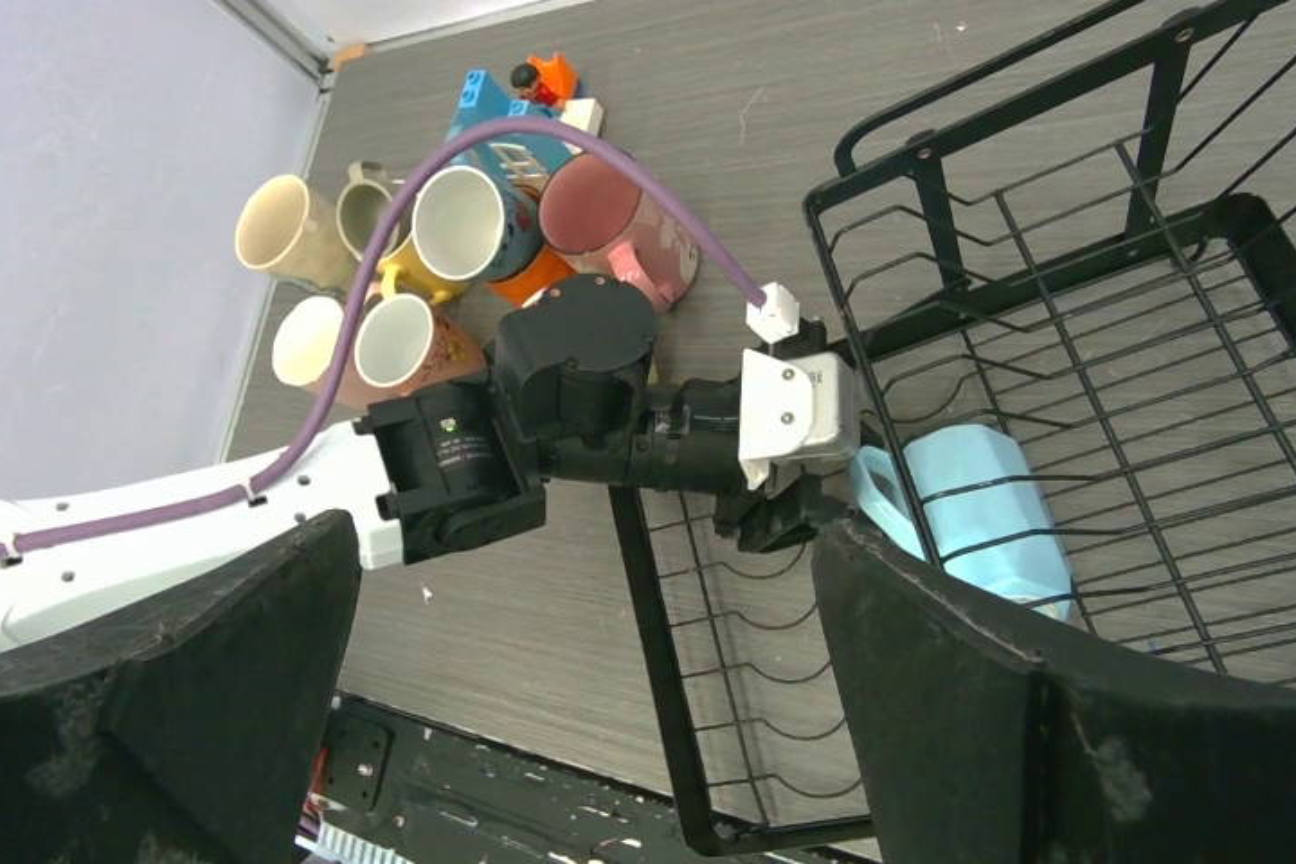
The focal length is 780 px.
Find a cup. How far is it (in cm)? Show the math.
Location: (611, 229)
Endpoints: (547, 182), (687, 287)
Apparent size = sqrt((687 - 547)**2 + (287 - 182)**2) = 175 px
Real size ~ 13.4 cm
Depth = focal length * real size / apparent size = 780 * 13.4 / 175 = 59.7 cm
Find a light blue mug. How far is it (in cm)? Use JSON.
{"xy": [960, 458], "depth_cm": 42.9}
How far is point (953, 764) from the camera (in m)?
0.092
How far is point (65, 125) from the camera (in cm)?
76.9
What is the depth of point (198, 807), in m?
0.090
